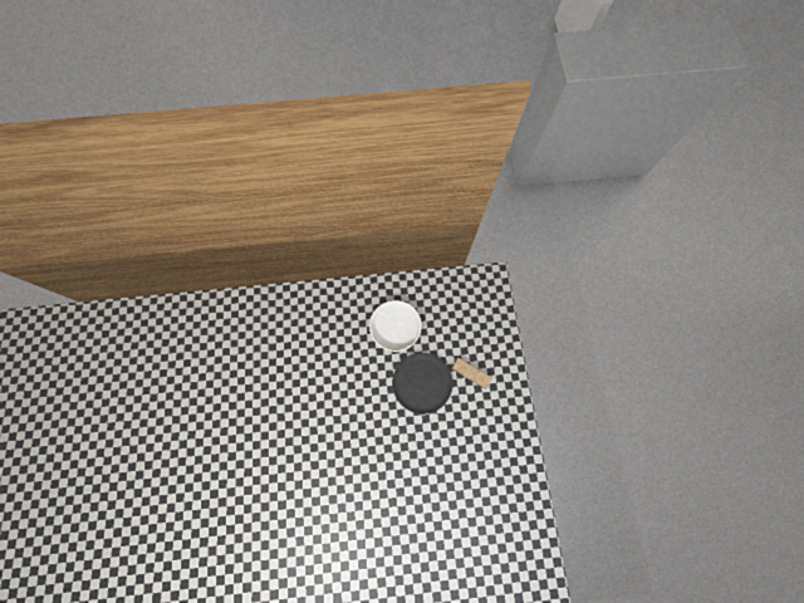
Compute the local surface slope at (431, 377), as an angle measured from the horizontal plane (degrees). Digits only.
0
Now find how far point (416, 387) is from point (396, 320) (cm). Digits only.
17
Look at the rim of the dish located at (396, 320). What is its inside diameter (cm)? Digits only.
12
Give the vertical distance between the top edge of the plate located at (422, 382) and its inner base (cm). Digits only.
1
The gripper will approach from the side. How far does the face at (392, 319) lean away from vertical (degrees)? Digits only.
90
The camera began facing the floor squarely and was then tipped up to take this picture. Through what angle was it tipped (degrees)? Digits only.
17
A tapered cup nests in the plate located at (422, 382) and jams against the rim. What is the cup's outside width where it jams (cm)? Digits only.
13
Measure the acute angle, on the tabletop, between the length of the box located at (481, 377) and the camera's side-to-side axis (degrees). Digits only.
32
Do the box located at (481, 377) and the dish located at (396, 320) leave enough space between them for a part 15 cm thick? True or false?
False.
